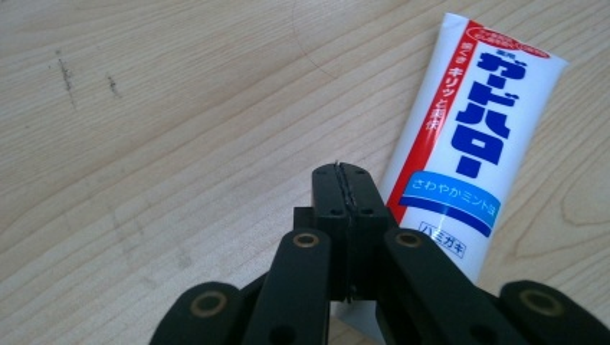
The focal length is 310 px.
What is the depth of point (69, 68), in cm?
16.6
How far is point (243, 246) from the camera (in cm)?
13.1
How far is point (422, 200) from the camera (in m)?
0.120
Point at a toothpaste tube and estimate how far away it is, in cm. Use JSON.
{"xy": [492, 75], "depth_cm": 13.3}
